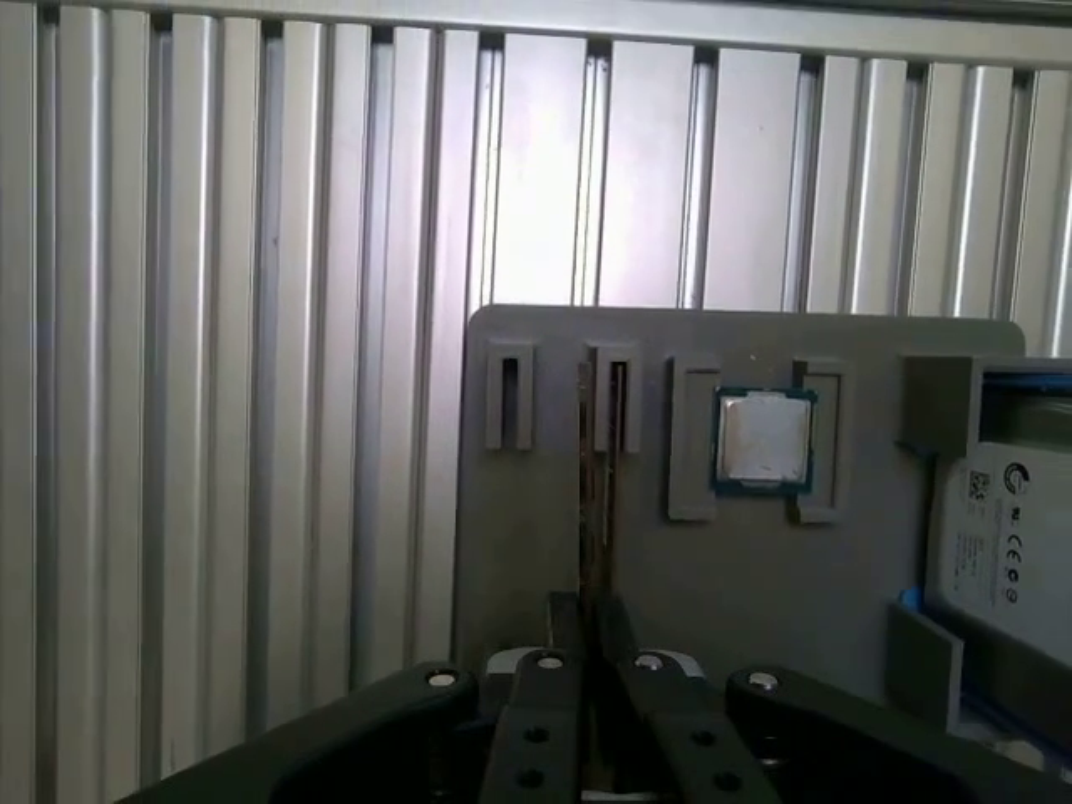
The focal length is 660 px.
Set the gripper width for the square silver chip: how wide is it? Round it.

approximately 3cm

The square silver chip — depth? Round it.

approximately 23cm

